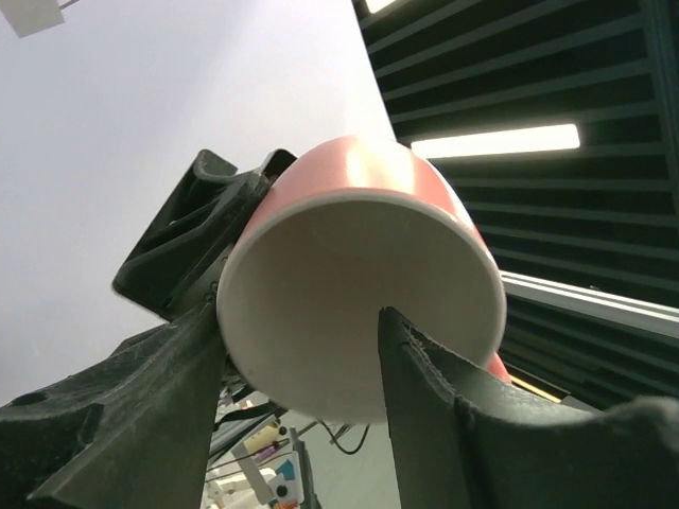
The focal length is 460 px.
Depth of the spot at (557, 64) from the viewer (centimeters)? The depth is 195.7 cm.
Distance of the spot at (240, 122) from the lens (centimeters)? I'd say 82.5 cm.
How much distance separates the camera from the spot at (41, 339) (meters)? Somewhere near 0.701 m.
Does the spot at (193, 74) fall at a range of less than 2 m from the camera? Yes
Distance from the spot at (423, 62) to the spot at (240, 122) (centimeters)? approx 198.2 cm
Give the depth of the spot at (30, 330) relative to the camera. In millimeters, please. I'd estimate 692 mm.
